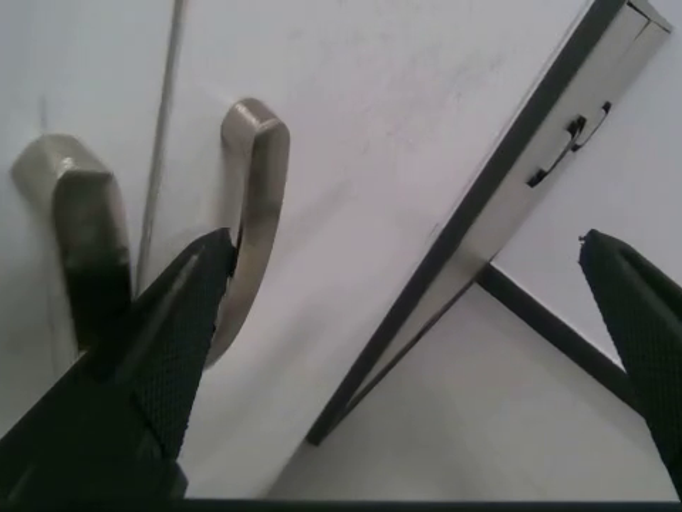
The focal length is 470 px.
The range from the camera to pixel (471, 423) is 41.8 inches.
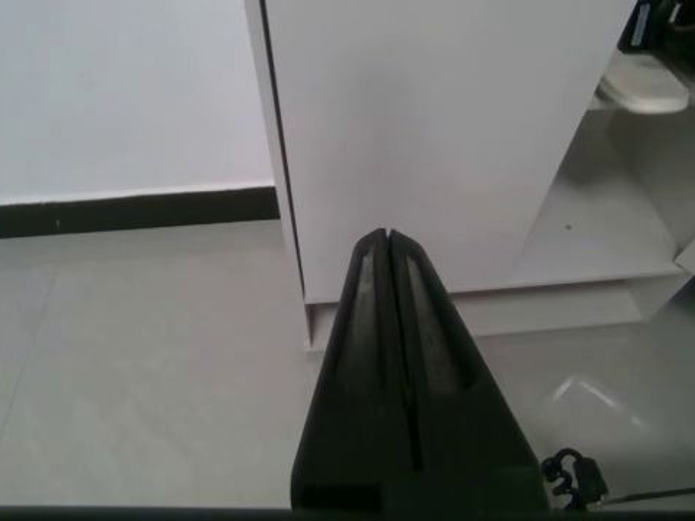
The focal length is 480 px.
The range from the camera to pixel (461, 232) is 17.6 inches.
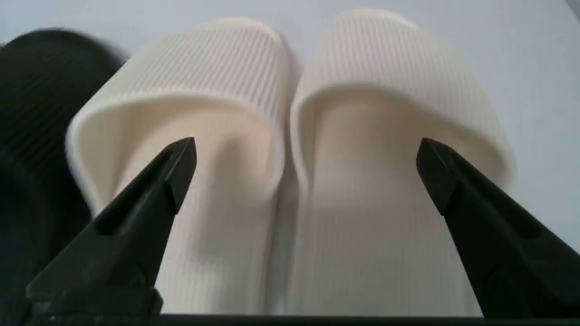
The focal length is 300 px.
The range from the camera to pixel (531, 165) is 8.2 inches.
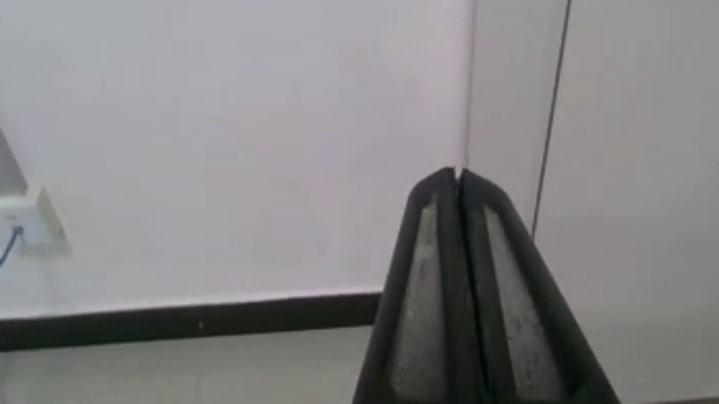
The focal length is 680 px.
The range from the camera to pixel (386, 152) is 31.2 inches.
